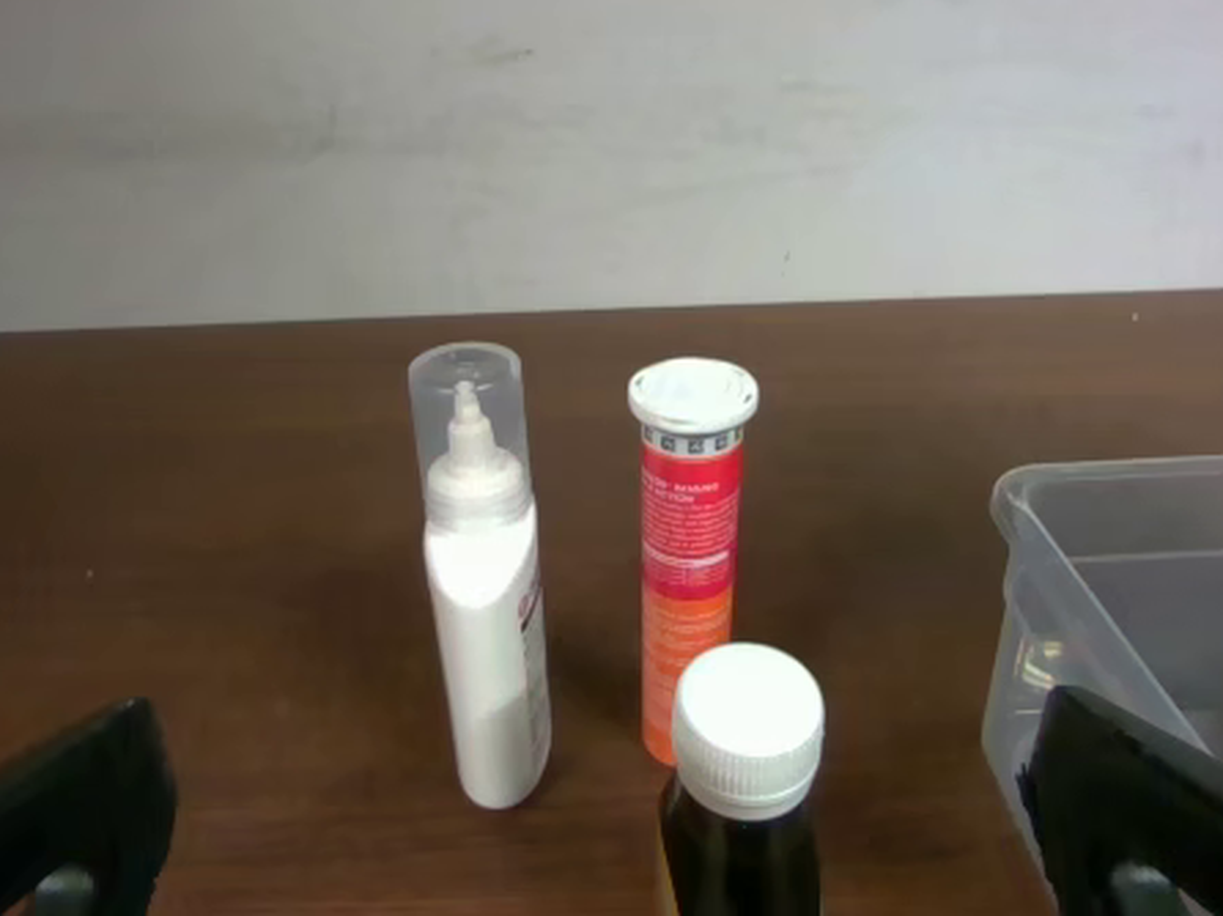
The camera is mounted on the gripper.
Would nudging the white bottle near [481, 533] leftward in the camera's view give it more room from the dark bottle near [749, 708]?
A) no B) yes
B

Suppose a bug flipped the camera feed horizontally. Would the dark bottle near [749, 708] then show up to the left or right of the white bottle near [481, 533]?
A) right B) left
B

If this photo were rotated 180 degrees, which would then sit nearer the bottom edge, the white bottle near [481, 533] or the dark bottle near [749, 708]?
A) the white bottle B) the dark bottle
A

